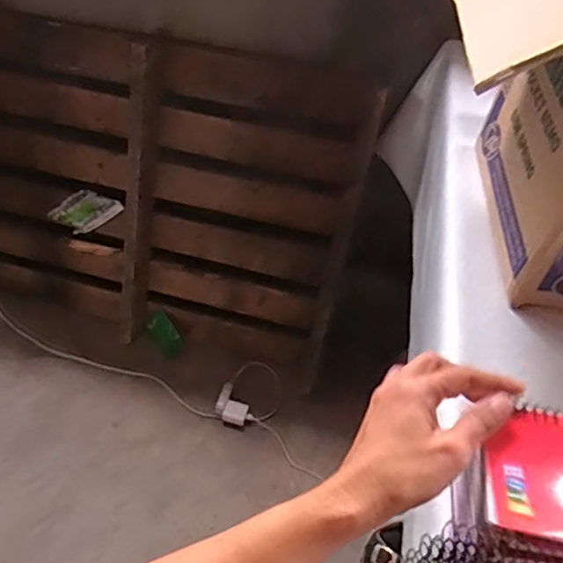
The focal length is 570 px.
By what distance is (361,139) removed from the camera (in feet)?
3.773

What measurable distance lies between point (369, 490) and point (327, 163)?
95.0 centimetres

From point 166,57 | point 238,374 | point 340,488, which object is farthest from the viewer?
point 238,374

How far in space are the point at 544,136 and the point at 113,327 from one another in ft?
3.730

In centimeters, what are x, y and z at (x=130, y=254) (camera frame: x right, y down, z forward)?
(-37.6, -6.5, 138.5)

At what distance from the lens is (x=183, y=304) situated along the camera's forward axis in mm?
1431

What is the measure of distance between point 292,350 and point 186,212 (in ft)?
1.382

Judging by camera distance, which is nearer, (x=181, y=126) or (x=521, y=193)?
(x=521, y=193)

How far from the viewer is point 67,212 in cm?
138.2

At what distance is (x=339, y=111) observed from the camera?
114.4 cm

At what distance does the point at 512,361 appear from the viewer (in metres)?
0.559

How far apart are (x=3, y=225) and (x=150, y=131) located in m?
0.504

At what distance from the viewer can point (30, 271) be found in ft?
4.728

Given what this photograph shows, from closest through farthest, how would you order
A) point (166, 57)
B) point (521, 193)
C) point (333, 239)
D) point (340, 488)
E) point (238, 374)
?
1. point (340, 488)
2. point (521, 193)
3. point (166, 57)
4. point (333, 239)
5. point (238, 374)

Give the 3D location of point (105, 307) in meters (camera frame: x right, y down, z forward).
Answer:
(-0.458, 0.068, 1.437)

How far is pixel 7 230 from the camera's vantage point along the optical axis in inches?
55.08

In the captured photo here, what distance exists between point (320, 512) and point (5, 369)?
125.7 centimetres

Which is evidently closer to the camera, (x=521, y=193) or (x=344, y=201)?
(x=521, y=193)

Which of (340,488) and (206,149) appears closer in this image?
(340,488)

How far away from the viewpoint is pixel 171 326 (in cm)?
145.1

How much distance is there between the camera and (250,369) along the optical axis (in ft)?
4.686

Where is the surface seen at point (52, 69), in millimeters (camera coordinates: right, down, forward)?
(-512, -472, 1244)

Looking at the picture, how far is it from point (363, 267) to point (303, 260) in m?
0.139
